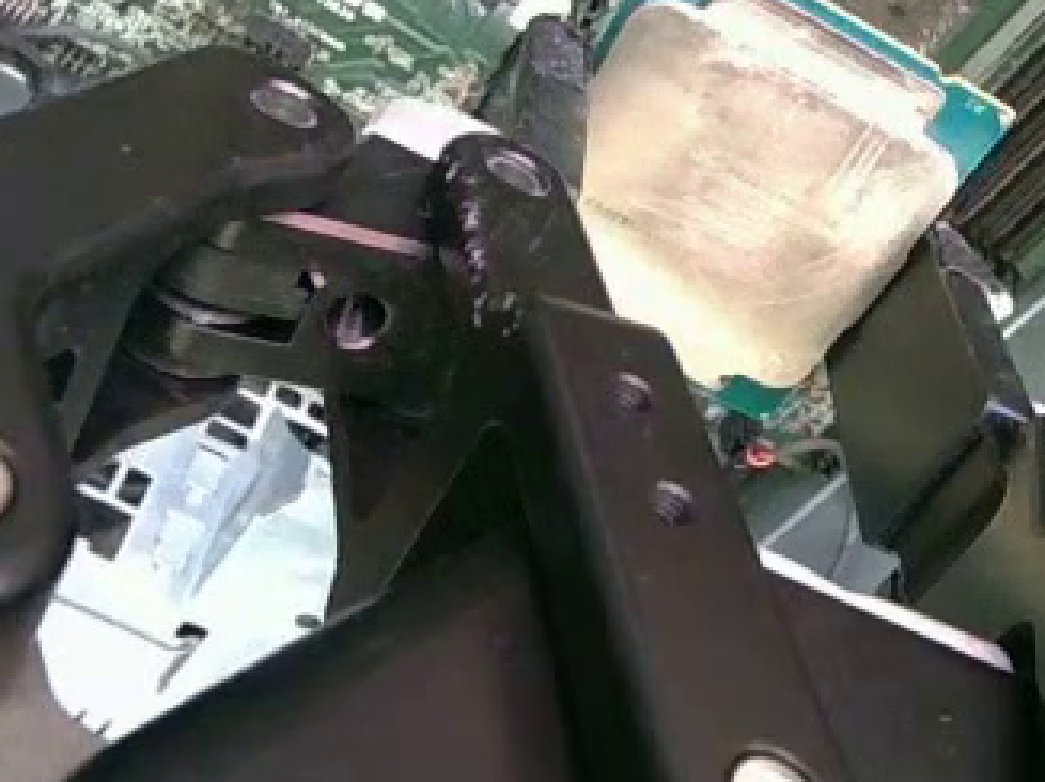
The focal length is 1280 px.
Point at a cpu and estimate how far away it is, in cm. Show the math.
Position in the image: (761, 184)
Edges: (592, 87), (897, 270)
Apparent size = √((897 - 592)² + (270 - 87)²) = 356 px
True size ≈ 4.2 cm
Distance = focal length · true size / apparent size = 1280 · 4.2 / 356 = 15.1 cm
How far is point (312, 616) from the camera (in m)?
0.29
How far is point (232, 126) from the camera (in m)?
0.10
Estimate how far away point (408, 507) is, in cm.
9.7
